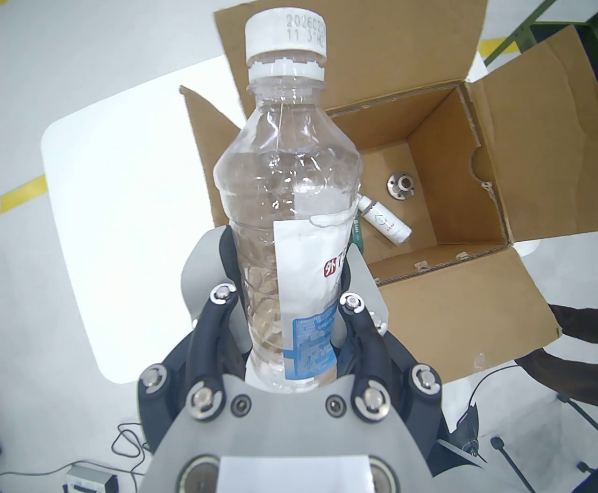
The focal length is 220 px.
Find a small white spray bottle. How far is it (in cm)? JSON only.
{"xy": [385, 225], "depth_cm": 41.6}
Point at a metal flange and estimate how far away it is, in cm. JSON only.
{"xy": [401, 185], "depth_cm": 42.7}
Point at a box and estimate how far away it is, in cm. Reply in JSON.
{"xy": [467, 225], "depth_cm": 33.9}
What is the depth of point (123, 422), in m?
1.021
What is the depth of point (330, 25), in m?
0.212
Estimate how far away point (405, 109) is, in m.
0.320
